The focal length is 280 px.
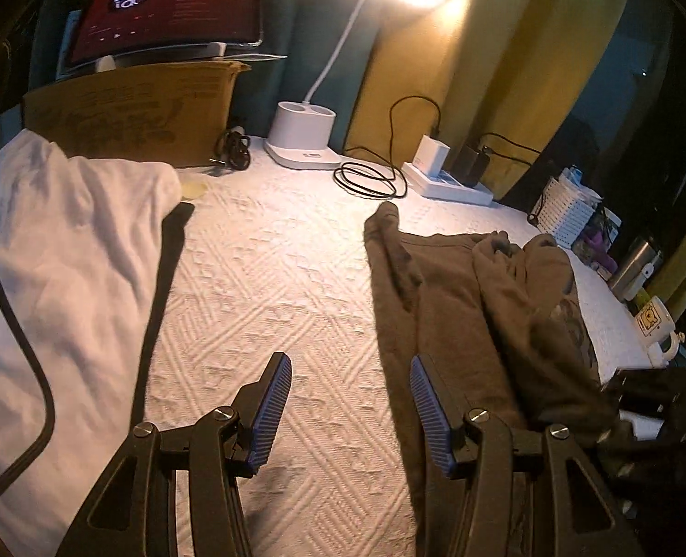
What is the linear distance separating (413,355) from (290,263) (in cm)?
11.6

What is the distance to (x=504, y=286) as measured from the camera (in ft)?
0.748

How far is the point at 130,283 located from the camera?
13.8 cm

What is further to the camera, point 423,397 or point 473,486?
point 423,397

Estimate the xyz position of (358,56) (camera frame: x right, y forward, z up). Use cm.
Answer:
(1.9, 30.9, 31.6)

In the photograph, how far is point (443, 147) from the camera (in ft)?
1.248

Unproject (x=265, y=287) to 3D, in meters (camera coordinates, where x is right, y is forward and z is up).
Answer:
(-0.056, 0.197, -0.006)

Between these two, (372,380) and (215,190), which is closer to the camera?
(372,380)

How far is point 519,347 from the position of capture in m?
0.173

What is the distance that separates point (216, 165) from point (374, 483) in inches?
13.53

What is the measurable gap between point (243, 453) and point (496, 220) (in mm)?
507

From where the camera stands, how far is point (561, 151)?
1.320 feet

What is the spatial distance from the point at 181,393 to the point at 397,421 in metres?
0.125

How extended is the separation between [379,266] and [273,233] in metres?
0.097

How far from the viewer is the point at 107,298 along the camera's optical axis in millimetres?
125

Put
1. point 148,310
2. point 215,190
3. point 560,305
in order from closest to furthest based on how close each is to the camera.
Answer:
point 148,310
point 560,305
point 215,190

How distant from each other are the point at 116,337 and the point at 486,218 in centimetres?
49.8

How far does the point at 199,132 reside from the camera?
26.0 centimetres

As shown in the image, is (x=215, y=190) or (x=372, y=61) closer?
(x=215, y=190)

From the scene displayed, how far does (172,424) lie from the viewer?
4.39 inches

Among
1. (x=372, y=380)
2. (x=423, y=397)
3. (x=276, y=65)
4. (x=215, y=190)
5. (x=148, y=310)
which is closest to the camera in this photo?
(x=423, y=397)

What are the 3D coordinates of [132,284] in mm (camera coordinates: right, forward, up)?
(-130, 139, -2)

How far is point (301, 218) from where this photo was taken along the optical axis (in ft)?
0.890
